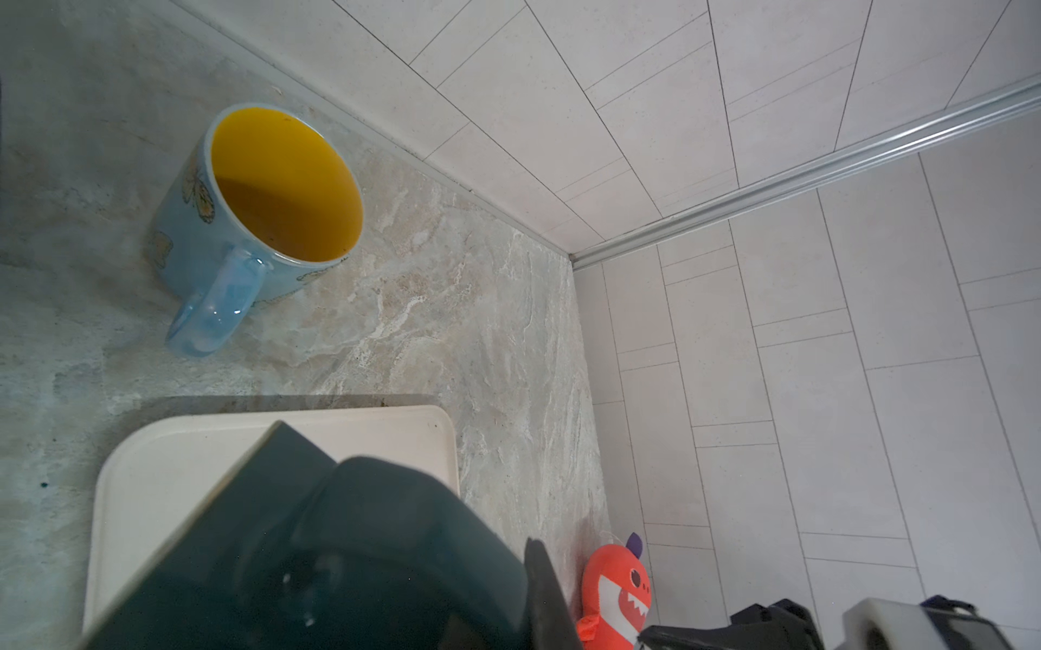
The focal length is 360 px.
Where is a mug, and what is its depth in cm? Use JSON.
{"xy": [211, 247], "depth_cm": 18.8}
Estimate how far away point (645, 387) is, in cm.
77.2
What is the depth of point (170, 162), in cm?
25.3
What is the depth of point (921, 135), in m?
0.554
